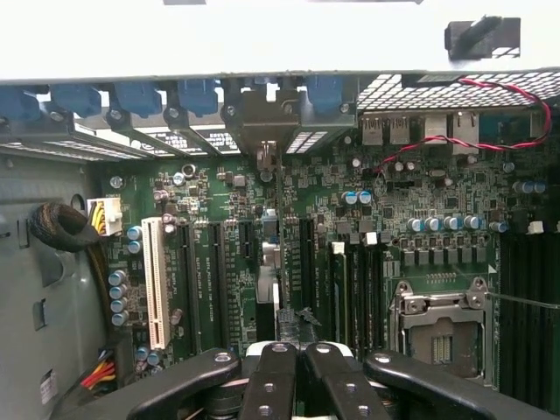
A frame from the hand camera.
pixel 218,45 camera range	0.08 meters
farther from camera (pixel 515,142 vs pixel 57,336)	pixel 515,142
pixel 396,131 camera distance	0.22 meters
